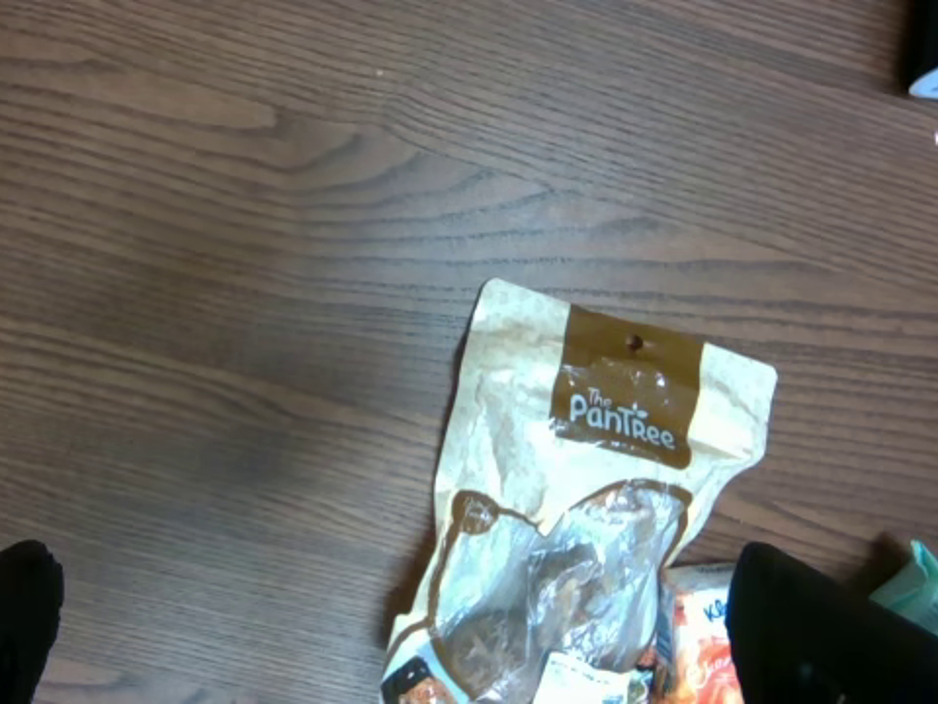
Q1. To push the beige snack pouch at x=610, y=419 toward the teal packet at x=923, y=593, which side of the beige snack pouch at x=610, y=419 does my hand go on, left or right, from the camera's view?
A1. left

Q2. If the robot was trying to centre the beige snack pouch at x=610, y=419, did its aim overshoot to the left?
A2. yes

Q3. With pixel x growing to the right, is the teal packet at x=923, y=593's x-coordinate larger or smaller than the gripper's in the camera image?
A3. larger

